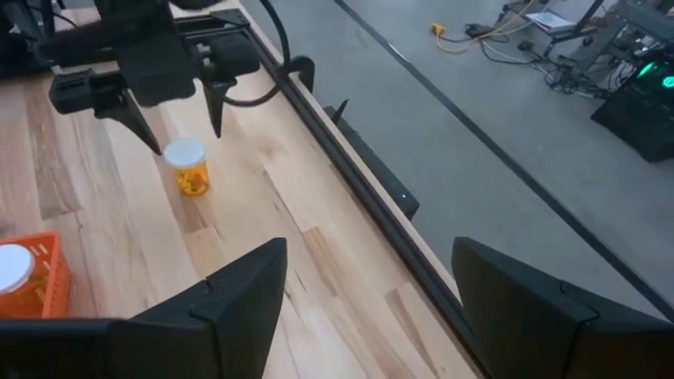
Roughly how far is the spot at (607, 47) from the spot at (561, 42) in the actual scene in feet? Round it.
1 ft.
Compute the depth of the spot at (607, 47) in camera coordinates. (in feet) Round it.
8 ft.
Tell me if the spot at (12, 204) is nearer to the camera than 2 ft. True or false?
True.
distance from camera to the spot at (519, 86) in feet? Round it.
8 ft.
what is distance of the spot at (561, 42) to the camera
(in feet) Round it.
9 ft.
From the camera, how far is the spot at (512, 37) in feet? Round it.
9 ft.
How long would a straight line from the spot at (225, 101) to the spot at (512, 37) be in feet? Round it.
10 ft.
